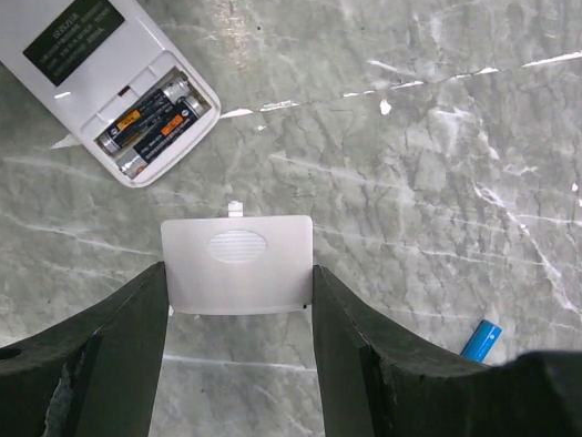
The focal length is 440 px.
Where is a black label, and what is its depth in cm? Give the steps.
Position in the image: (67, 42)
Endpoints: (40, 70), (108, 1)
Apparent span = √((108 − 40)² + (70 − 1)²) = 97 px
Real span ≈ 3.6 cm
Distance = focal length × real span ÷ apparent span = 440 × 3.6 ÷ 97 = 16.3 cm
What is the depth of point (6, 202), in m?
0.189
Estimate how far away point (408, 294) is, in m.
0.233
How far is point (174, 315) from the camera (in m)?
0.214
